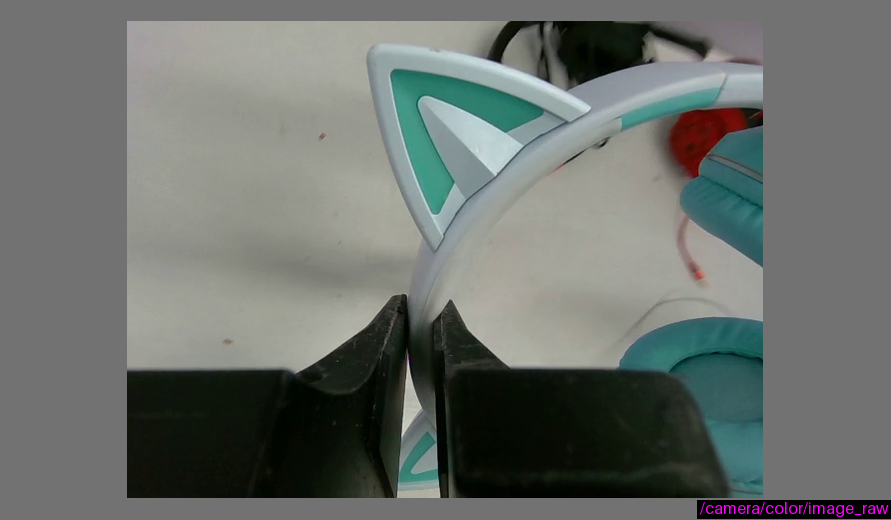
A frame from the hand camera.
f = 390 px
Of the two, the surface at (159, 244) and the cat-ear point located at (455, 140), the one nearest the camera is the cat-ear point located at (455, 140).
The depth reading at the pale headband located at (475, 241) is 110 millimetres.
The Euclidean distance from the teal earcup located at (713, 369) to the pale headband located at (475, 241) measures 141 millimetres.
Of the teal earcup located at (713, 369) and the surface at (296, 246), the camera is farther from the surface at (296, 246).
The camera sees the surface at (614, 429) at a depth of 31 millimetres.
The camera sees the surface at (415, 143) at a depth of 100 millimetres.
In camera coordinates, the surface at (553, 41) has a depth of 441 millimetres.
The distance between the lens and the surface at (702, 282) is 507 millimetres.
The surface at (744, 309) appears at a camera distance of 523 millimetres.
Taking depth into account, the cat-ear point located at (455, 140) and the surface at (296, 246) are 308 millimetres apart.
